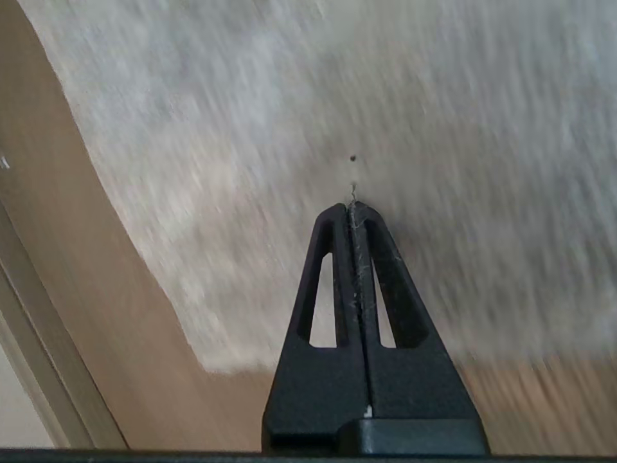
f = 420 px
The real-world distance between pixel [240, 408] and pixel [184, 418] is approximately 12.0 centimeters.
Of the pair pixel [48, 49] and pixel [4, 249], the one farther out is pixel [4, 249].
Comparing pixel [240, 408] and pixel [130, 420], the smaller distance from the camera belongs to pixel [240, 408].
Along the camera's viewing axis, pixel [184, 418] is 37.7 centimeters out.
